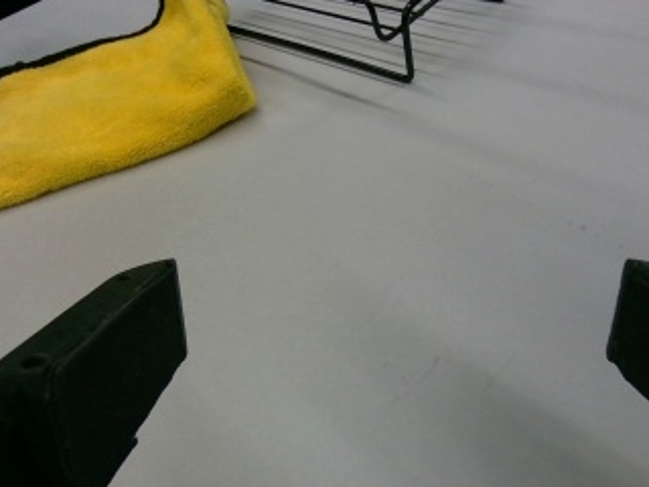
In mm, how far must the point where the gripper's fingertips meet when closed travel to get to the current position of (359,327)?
57

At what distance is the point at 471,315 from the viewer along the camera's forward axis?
0.507ft

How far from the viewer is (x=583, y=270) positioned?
0.154m

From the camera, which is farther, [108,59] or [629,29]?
[108,59]

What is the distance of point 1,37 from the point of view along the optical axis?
47.6 centimetres

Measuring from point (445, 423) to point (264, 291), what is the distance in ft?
0.287

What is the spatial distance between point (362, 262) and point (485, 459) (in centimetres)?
8.5

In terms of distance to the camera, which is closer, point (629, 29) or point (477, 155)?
point (477, 155)

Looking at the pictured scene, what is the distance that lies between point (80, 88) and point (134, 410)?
0.997 ft

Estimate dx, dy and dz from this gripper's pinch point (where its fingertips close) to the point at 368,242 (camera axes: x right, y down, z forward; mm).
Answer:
(2, -7, 76)

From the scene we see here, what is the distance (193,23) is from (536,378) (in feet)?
0.963

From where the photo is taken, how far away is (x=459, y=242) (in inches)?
6.93

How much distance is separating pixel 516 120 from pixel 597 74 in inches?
2.22

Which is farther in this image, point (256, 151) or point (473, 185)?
point (256, 151)

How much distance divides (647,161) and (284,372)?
174mm

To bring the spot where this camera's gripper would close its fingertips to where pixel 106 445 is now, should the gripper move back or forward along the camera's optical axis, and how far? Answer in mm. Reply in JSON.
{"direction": "back", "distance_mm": 43}

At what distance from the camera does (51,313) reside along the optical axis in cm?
20.5

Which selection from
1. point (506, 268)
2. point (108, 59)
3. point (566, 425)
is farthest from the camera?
point (108, 59)

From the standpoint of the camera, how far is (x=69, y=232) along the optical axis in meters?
0.241

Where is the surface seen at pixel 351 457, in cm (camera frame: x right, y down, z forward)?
(0.9, 6.6, 13.5)

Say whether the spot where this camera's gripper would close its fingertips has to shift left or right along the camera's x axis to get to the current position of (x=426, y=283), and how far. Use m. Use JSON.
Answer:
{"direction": "right", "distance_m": 0.023}

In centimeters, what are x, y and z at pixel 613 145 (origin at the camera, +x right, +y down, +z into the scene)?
(13.0, -4.4, 18.8)

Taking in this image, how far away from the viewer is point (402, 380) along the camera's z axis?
0.480 ft

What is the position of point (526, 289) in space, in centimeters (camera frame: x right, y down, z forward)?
(7.4, 1.7, 15.6)

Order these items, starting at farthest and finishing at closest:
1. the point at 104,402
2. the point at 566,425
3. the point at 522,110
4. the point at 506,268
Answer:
the point at 522,110
the point at 506,268
the point at 566,425
the point at 104,402

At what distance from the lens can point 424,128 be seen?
227mm

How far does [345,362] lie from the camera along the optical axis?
15.6cm
